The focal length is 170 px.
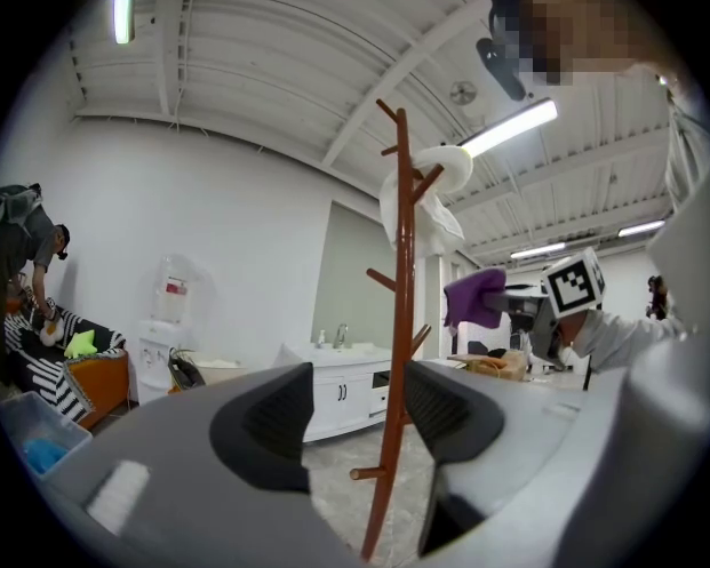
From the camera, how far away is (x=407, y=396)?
0.089 m

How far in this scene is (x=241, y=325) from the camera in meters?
1.254

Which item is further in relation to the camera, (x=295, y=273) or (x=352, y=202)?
(x=352, y=202)

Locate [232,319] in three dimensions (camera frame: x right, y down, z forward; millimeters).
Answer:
(-992, 291, 1221)

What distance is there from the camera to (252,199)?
141.2 cm

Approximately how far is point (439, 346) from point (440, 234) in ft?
10.567

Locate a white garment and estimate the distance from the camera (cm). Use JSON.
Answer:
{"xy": [425, 208], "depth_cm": 29.9}

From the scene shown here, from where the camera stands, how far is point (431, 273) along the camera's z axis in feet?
10.090

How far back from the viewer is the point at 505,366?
201.5cm

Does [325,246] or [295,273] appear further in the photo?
[325,246]

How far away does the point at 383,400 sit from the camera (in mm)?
1358

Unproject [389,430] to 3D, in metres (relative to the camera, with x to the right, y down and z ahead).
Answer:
(0.054, 0.239, 0.229)

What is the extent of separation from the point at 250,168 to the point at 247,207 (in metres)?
0.475

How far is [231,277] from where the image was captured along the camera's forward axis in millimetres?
1257

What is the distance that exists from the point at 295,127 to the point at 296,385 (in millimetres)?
2208

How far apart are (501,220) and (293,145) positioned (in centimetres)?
340.3

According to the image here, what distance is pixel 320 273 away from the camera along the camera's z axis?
1.721 meters

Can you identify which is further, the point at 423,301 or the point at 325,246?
the point at 423,301
